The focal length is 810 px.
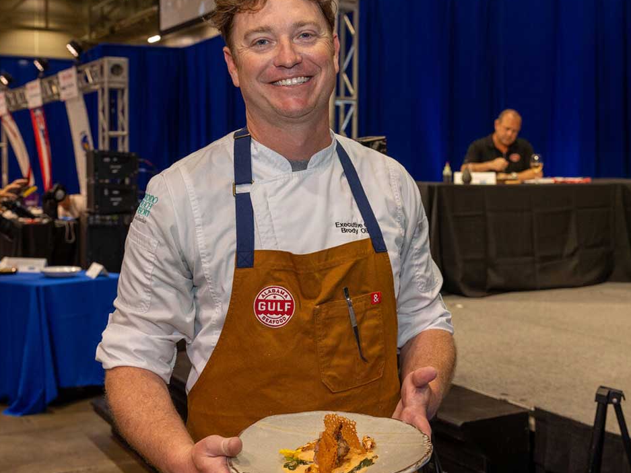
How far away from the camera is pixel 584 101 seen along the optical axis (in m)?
8.66

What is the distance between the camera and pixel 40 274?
4.37 m

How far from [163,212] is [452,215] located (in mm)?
4425

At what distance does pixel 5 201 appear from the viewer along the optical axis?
18.6ft

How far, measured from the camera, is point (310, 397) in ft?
3.66

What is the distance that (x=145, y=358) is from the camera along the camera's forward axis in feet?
3.56

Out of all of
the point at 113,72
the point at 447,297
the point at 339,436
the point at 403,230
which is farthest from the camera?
the point at 113,72

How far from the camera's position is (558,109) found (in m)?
8.97

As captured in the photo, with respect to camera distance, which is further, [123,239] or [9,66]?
[9,66]

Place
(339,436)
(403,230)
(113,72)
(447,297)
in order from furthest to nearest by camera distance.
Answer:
(113,72) > (447,297) > (403,230) > (339,436)

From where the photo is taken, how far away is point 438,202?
5329 mm

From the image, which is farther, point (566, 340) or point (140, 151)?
point (140, 151)

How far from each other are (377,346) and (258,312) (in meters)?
0.18

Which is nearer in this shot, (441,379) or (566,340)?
(441,379)

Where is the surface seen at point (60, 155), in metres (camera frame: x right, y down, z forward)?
(-5.23, -1.68, 16.81)

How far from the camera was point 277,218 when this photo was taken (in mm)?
1131

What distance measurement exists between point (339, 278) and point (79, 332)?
3.28 metres

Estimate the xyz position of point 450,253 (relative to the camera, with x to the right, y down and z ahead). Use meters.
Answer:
(0.91, 0.12, 5.42)

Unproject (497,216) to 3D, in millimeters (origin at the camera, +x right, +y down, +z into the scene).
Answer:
(1238, -133, 5501)

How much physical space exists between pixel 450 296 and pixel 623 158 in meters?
3.84

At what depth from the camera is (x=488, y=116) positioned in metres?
9.67

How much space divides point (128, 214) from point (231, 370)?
4.70 metres

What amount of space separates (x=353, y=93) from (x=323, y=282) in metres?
5.46
